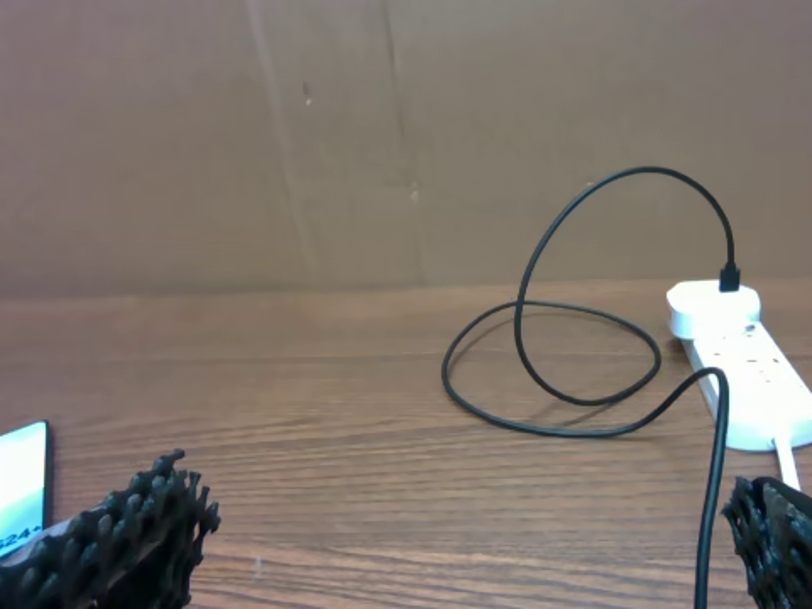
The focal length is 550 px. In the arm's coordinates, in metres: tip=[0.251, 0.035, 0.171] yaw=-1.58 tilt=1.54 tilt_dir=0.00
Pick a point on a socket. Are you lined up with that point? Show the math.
Socket: at (762, 381)
Where the gripper would land, going straight down: below the picture
Gap right in the picture ~ 0.184 m
Gap up in the picture ~ 0.255 m
Picture right, in the arm's axes = (cos(yaw), sin(yaw)) = (cos(-1.58), sin(-1.58)) = (-0.009, -1.000)
Picture up, in the arm's axes = (-sin(yaw), cos(yaw)) = (1.000, -0.009)
Move = gap right * picture right + gap up * picture up = 0.184 * (-0.009, -1.000) + 0.255 * (1.000, -0.009) = (0.253, -0.186) m
New position = tip + move = (0.251, 0.035) + (0.253, -0.186) = (0.504, -0.151) m
Length of the move = sqrt(0.253**2 + (-0.186)**2) = 0.314 m
Lined up (within 0.02 m)? 0.314 >= 0.02, so no
